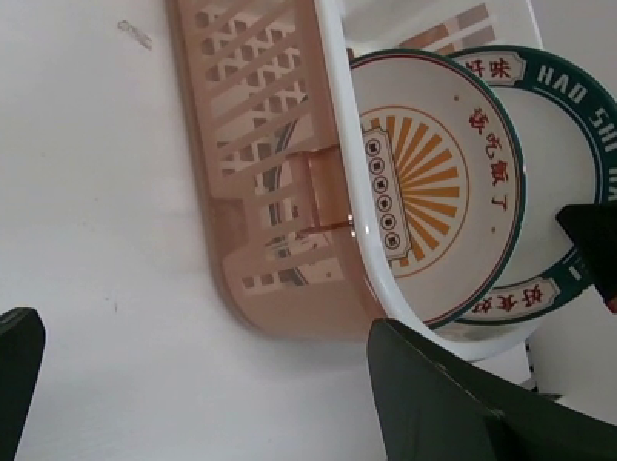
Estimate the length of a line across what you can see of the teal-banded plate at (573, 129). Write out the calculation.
Actual size ~ 17.6 cm
Edges: (543, 51), (552, 310)
Apparent size = sqrt((552 - 543)**2 + (310 - 51)**2) = 259 px
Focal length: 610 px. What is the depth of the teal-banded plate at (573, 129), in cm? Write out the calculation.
Distance = focal length * actual size / apparent size = 610 * 17.6 / 259 = 41.5 cm
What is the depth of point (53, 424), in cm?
36.0
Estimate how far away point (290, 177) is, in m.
0.36
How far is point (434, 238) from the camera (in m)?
0.41
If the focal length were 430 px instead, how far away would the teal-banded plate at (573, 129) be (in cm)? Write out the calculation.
Distance = focal length * actual size / apparent size = 430 * 17.6 / 259 = 29.2 cm
